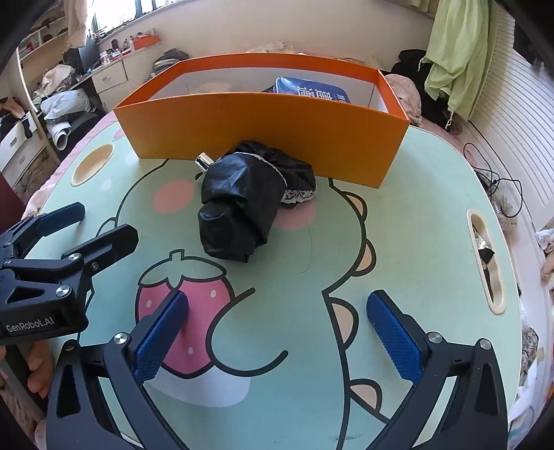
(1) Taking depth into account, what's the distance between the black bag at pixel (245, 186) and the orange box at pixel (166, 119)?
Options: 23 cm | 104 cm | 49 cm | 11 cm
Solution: 11 cm
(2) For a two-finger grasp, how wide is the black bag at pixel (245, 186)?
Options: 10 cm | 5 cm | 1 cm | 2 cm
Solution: 5 cm
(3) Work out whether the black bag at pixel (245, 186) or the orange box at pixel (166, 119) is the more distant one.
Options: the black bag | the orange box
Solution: the orange box
